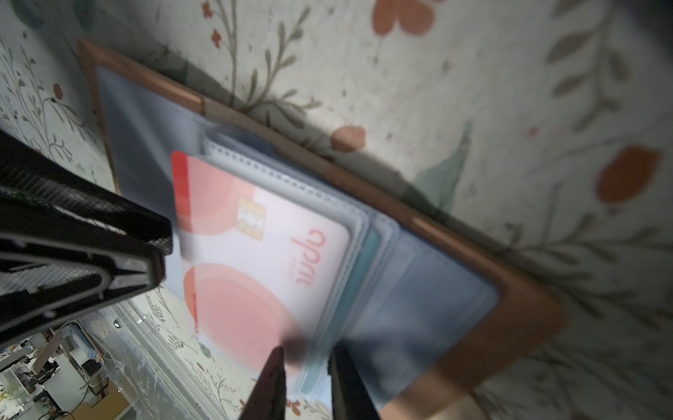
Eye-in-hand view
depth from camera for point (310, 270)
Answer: about 2.9 in
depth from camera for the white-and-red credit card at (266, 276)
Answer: about 3.2 in
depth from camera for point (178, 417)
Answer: about 12.3 in
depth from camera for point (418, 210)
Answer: about 2.6 in
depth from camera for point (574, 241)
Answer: about 2.1 in
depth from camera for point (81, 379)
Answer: about 26.3 in
